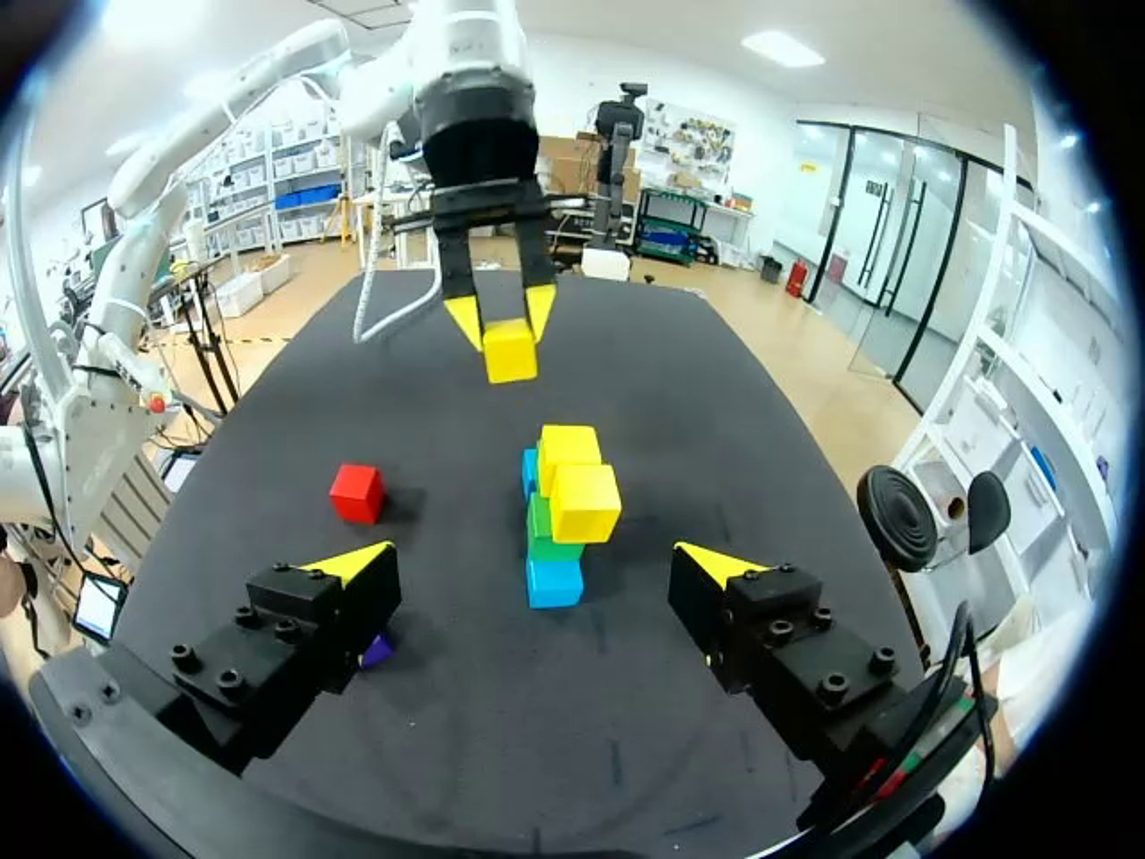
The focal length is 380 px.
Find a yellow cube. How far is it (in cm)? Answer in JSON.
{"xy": [585, 493], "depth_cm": 18.1}
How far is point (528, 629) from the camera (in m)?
0.205
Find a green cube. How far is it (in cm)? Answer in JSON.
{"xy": [542, 550], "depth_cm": 20.4}
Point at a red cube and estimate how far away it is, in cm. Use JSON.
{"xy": [355, 493], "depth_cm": 23.3}
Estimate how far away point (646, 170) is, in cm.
359.7
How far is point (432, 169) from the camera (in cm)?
18.9
